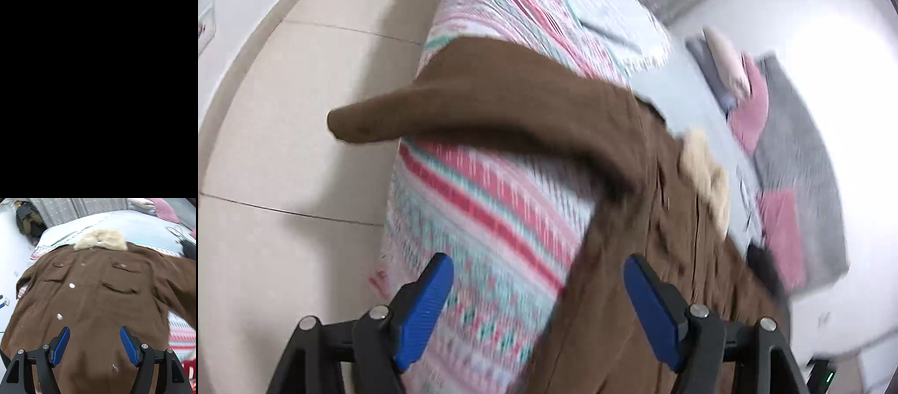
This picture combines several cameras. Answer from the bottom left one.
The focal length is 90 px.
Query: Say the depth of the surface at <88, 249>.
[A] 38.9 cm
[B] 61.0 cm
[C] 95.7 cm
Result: [A]
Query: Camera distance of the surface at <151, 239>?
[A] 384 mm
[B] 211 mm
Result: [A]
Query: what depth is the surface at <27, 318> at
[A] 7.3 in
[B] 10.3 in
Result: [B]
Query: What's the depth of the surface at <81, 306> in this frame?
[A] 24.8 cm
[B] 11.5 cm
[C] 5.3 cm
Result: [A]
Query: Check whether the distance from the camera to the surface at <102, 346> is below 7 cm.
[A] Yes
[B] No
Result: [B]
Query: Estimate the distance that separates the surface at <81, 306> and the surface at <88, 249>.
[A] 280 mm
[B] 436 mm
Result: [A]
